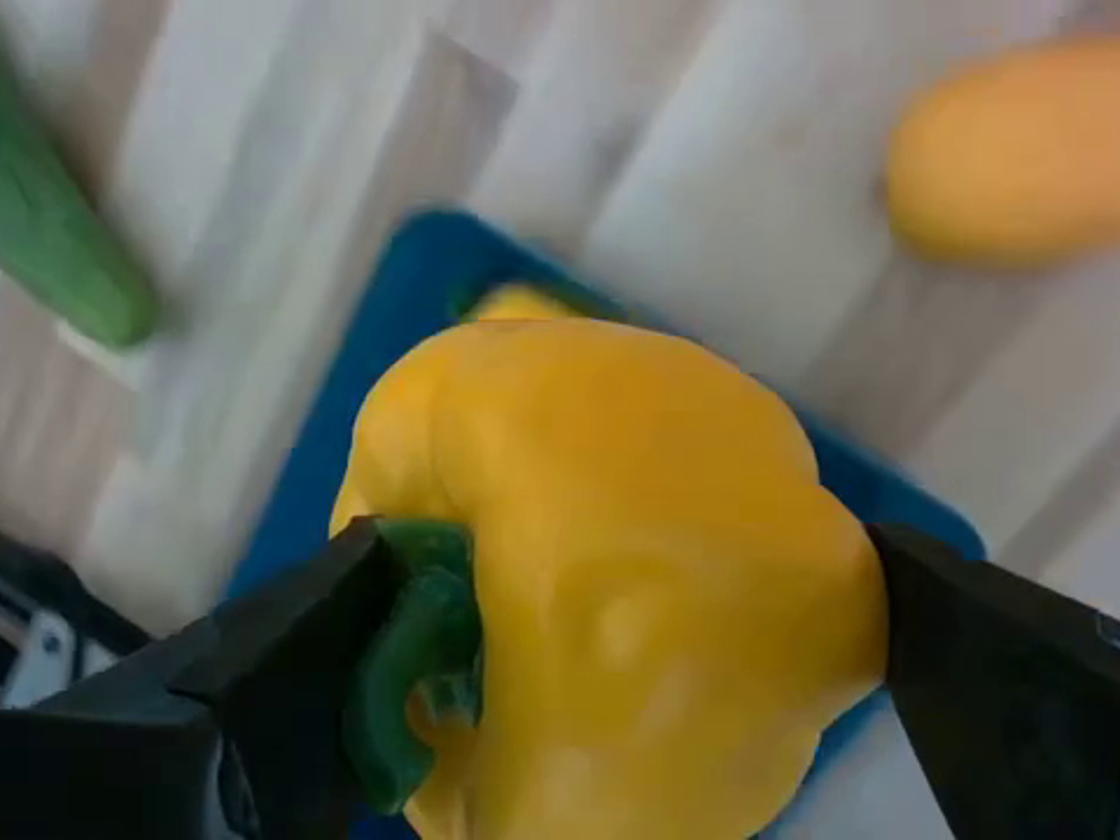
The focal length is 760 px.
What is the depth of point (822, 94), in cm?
23.7
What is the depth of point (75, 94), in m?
0.291
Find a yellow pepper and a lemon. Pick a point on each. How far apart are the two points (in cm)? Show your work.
Yellow pepper: pixel (565, 432), depth ≈ 8.9 cm
Lemon: pixel (1053, 148), depth ≈ 18.4 cm
Difference across the image ≈ 13.9 cm
Depth difference = 18.4 − 8.9 = 9.5 cm
Straight-line distance = √(difference across the image² + depth difference²) = √(13.9² + 9.5²) = 16.8 cm
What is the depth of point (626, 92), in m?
0.249
